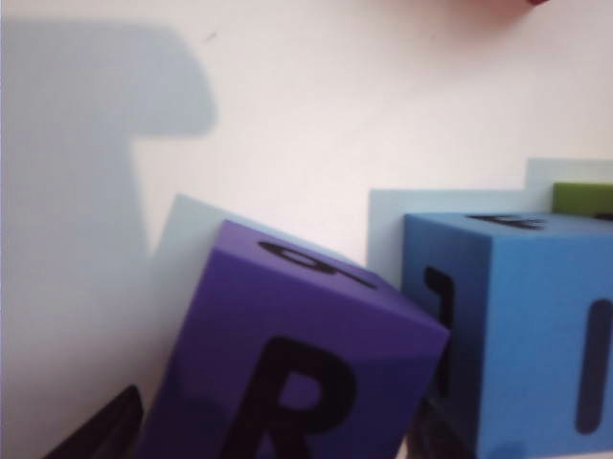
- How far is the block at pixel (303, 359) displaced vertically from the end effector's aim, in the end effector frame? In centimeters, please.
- 1.8cm up
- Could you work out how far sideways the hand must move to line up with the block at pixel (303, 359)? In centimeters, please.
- 0.7cm to the right
